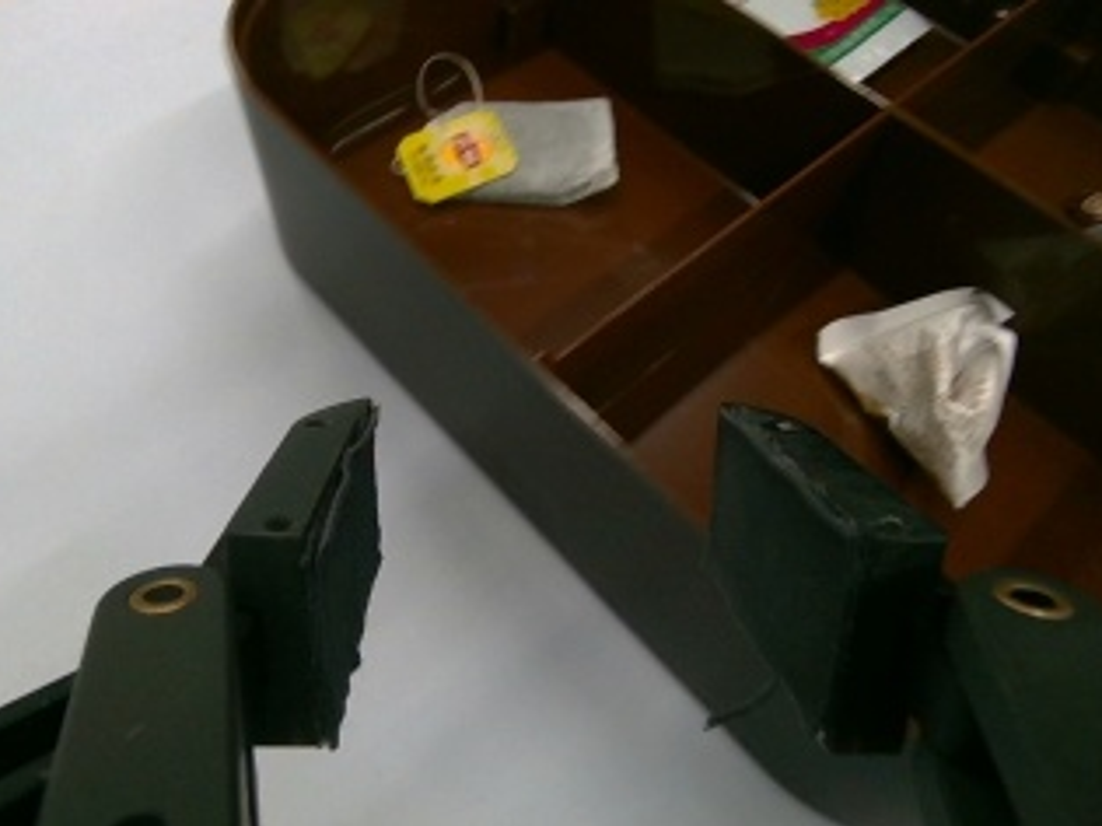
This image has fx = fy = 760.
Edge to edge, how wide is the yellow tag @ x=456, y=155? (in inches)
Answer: 1.3 inches.
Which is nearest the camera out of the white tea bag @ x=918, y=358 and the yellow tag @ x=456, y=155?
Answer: The white tea bag.
